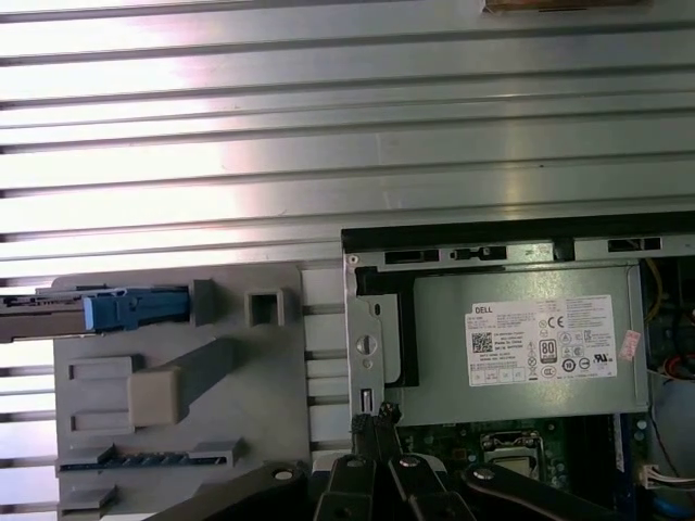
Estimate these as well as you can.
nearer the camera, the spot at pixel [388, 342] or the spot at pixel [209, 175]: spot at pixel [388, 342]
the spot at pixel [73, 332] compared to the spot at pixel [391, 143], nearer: spot at pixel [73, 332]
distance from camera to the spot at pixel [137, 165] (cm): 38.1
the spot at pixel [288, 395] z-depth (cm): 37.0
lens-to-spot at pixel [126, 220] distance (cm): 38.0
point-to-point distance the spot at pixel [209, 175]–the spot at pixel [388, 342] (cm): 25.3
